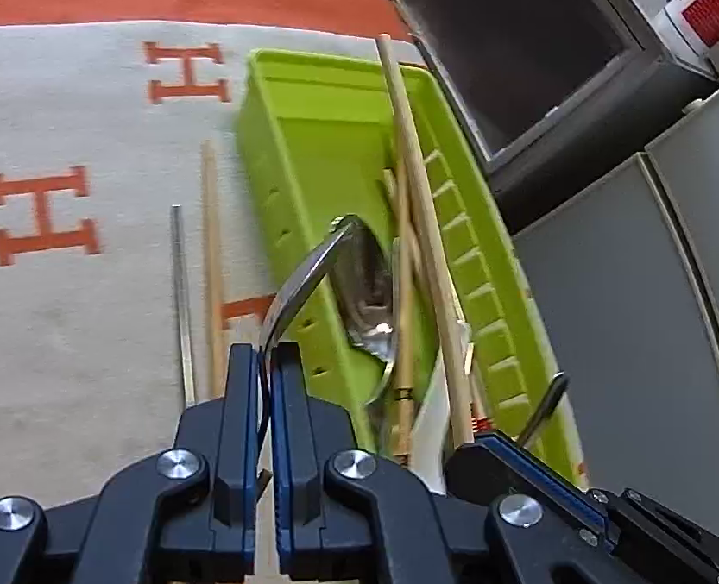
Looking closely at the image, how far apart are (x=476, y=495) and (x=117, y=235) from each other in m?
0.176

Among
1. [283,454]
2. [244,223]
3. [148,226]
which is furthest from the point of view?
[244,223]

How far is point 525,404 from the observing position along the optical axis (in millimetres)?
265

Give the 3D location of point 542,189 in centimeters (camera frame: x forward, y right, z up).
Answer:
(73.5, 27.1, 14.0)

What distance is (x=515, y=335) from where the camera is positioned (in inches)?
10.57

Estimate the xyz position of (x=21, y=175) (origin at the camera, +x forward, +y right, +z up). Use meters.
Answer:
(0.196, -0.148, 0.049)

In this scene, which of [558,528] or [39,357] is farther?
[39,357]

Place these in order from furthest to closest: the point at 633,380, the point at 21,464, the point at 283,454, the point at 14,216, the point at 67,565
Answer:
the point at 633,380
the point at 14,216
the point at 21,464
the point at 283,454
the point at 67,565

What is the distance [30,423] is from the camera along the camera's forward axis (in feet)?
0.558

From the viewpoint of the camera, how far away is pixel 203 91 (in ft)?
0.864

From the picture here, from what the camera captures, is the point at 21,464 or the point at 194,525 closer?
the point at 194,525

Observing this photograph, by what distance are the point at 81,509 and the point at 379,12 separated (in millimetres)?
399

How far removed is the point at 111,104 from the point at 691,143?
1.954ft

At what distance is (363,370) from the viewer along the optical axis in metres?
0.252

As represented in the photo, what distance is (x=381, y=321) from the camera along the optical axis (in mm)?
250

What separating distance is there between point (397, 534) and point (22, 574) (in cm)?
5.2

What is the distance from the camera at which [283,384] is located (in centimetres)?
10.6

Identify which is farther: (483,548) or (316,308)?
(316,308)

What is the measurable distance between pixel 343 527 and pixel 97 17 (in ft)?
0.950

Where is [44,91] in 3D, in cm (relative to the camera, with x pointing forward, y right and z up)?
(21.3, -15.2, 9.7)

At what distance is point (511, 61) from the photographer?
2.189ft

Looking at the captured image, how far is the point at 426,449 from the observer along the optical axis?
0.237 metres
